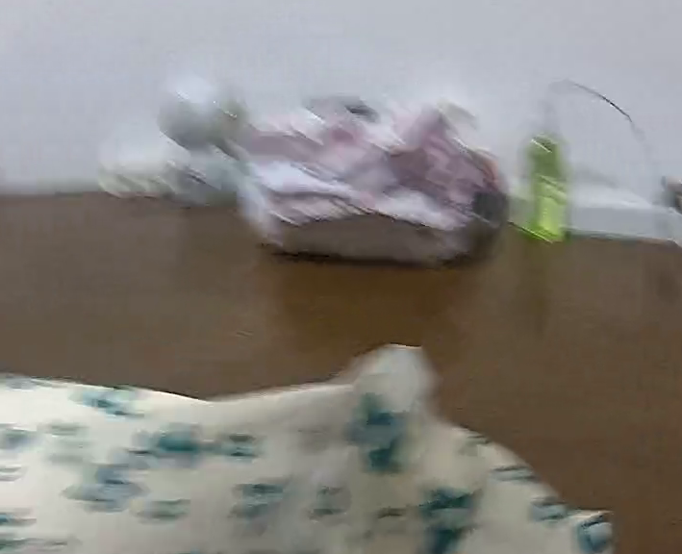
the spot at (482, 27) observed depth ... 0.73 metres
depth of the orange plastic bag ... Orange plastic bag not found
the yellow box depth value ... Not in the image
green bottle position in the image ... (547, 199)
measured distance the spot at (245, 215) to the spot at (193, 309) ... 0.23 metres
